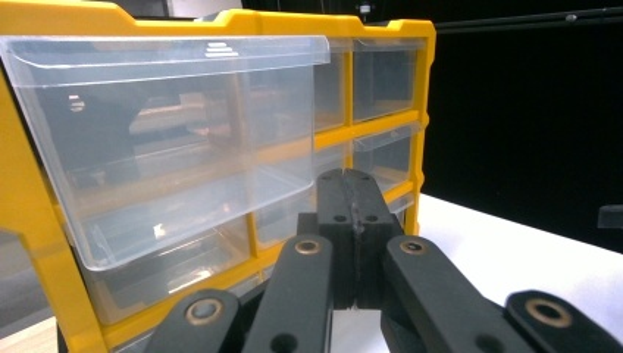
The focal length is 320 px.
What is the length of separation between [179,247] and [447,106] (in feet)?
3.864

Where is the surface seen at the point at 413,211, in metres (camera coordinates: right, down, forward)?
(0.141, 0.047, 0.441)

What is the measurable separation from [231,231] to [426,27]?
298 millimetres

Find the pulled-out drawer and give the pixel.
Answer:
(169,138)

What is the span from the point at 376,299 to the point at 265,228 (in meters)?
0.206

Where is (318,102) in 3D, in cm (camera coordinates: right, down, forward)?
(0.6, -6.8, 29.2)

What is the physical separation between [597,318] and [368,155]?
313 millimetres

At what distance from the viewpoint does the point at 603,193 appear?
36.48 inches

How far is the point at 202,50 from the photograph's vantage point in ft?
0.375

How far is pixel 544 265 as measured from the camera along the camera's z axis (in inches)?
17.33

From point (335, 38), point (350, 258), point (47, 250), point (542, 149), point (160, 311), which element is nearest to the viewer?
point (350, 258)

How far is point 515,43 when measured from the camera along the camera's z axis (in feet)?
3.213

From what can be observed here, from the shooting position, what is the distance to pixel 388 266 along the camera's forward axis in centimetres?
7.5

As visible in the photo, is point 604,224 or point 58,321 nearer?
point 58,321

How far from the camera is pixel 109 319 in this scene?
0.690 feet

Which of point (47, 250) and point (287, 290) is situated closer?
point (287, 290)

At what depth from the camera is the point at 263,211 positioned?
280 millimetres

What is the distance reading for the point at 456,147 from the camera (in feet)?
3.989
